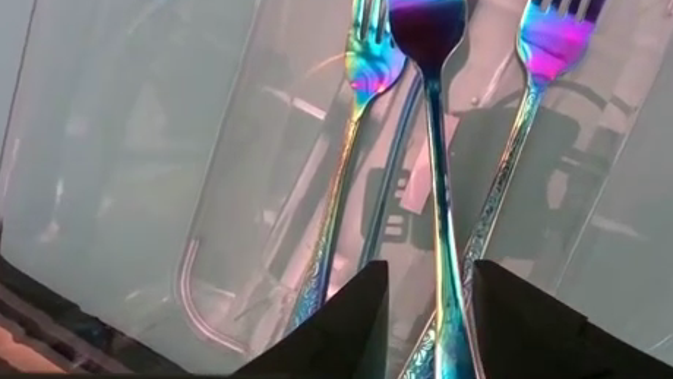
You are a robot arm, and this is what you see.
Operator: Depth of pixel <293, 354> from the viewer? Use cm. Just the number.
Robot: 6.3
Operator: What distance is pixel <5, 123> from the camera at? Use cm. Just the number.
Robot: 23.4
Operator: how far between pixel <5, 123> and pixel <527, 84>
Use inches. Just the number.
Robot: 9.1
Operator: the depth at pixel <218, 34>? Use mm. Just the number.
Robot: 200
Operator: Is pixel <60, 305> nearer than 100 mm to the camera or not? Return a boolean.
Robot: False
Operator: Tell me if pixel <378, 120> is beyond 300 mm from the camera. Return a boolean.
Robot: False
